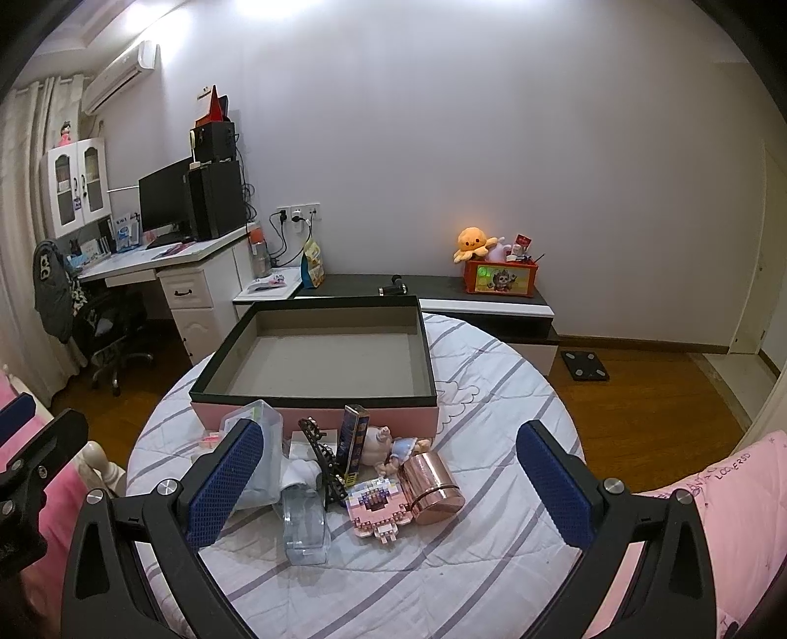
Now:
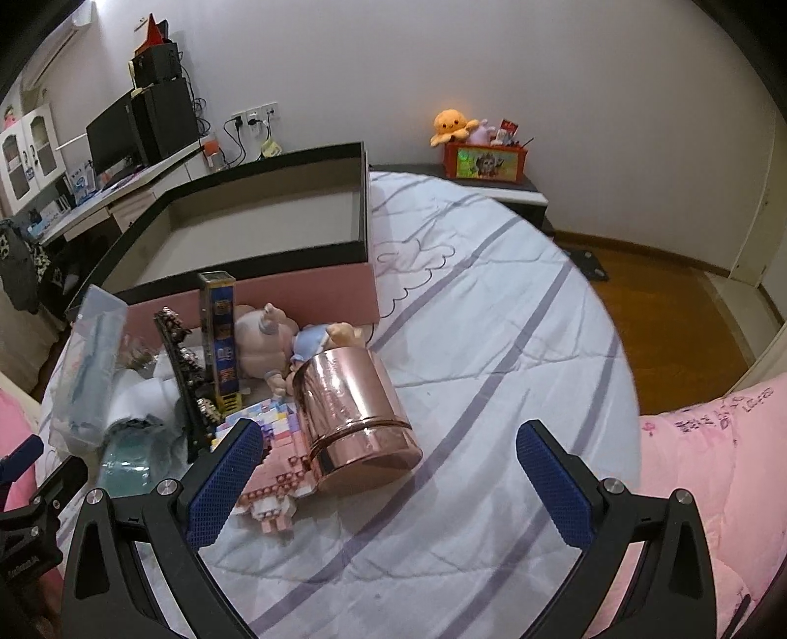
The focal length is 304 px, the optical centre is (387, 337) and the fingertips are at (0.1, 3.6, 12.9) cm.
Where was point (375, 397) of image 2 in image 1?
[443, 475]
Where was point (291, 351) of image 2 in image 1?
[390, 451]
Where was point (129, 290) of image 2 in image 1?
[270, 398]
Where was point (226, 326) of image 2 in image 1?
[361, 437]
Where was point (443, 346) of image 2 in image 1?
[472, 451]
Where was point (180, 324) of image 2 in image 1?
[318, 429]
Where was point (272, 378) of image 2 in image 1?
[379, 465]
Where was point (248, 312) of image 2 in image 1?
[367, 428]
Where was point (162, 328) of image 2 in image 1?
[306, 430]
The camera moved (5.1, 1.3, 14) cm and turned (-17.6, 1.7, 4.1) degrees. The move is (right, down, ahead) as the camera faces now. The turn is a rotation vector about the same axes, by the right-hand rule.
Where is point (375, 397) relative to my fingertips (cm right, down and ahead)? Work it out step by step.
Same point in image 1: (443, 475)
Lens distortion: too large to triangulate
Depth ~ 11.7 cm
Right of the camera = (x - centre x) * depth / focal length = (375 - 387) * 11.7 / 304 = -0.5 cm
Down from the camera = (y - centre y) * depth / focal length = (397 - 337) * 11.7 / 304 = 2.3 cm
Offset = (right, down, depth) - fingertips = (-0.5, 2.3, 11.7) - (0.1, 3.6, 12.9) = (-0.6, -1.3, -1.2) cm
Would closing now pinch that exact spot? maybe
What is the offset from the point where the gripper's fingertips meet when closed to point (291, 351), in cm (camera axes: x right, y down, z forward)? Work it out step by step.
Same point in image 1: (390, 451)
Lens distortion: small
Without the rotation = (390, 451) rotated by (17.6, -1.7, -4.1) degrees = (385, 353)
Parallax in x = 385 - 291 = 94 px
Pixels from centre = 385 - 387 = -2 px
Depth = (focal length * move right - pixels from centre * move ahead) / parallax = (304 * 5.1 - (-2) * 14) / 94 = (1550.4 - (-28)) / 94 = 1578.4 / 94 = 16.8 cm
Right of the camera ~ -5.5 cm
Down from the camera ~ 0.8 cm
Offset = (right, down, depth) - fingertips = (-5.5, 0.8, 16.8) - (0.1, 3.6, 12.9) = (-5.6, -2.8, 3.9) cm
Would closing now pinch that exact spot? no
